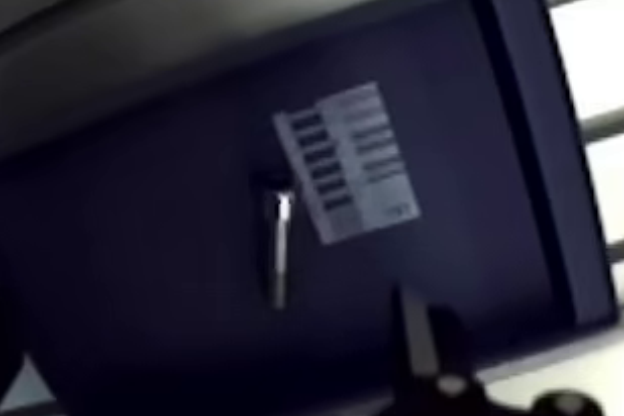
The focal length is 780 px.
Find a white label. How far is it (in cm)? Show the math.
Position in the image: (336, 134)
Endpoints: (323, 98), (370, 231)
Apparent size = √((370 - 323)² + (231 - 98)²) = 141 px
Real size ≈ 4.9 cm
Distance = focal length × real size / apparent size = 780 × 4.9 / 141 = 27.1 cm
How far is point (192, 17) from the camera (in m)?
0.246
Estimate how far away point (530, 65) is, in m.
0.219
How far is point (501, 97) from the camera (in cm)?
24.6
